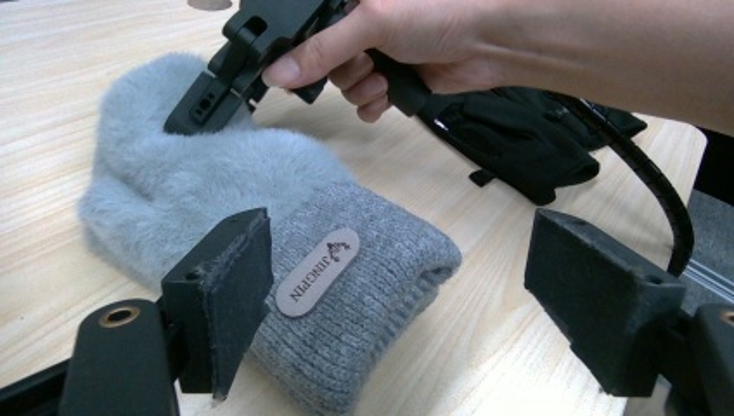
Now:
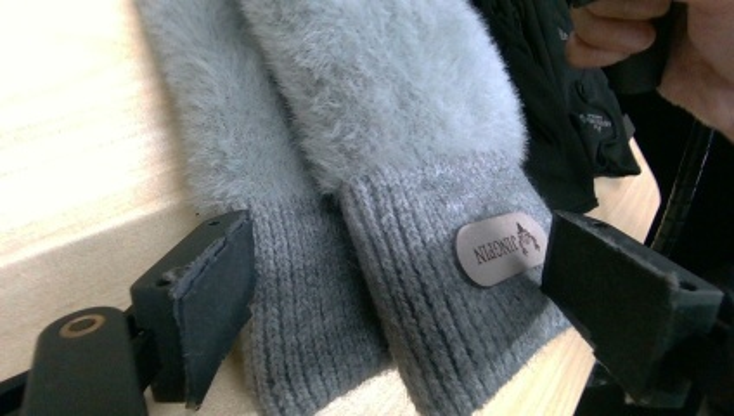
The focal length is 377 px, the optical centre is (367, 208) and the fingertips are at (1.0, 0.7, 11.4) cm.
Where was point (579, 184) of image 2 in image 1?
[571, 157]
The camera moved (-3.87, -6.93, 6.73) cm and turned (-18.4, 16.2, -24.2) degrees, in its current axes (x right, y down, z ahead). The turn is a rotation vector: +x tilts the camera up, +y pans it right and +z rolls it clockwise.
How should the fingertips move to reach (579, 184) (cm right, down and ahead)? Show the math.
Same point in image 1: (571, 157)
Lens distortion: small
With the camera's turn undone = (571, 157) rotated by (18.4, -16.2, 24.2) degrees = (486, 106)
Shift in x = 486 - 579 = -93 px
Pixels from centre = 486 - 367 = 119 px
Depth = (focal length * move right - pixels from centre * move ahead) / shift = (377 * (-3.87) - 119 * 6.73) / (-93) = (-1458.99 - 800.87) / (-93) = -2259.86 / (-93) = 24.3 cm
Right of the camera = (x - centre x) * depth / focal length = (579 - 367) * 24.3 / 377 = 13.7 cm
Down from the camera = (y - centre y) * depth / focal length = (184 - 208) * 24.3 / 377 = -1.5 cm
From the fingertips = (right, down, depth) - fingertips = (13.7, -1.5, 24.3) - (1.0, 0.7, 11.4) = (12.7, -2.2, 12.9) cm
Between the fingers? no
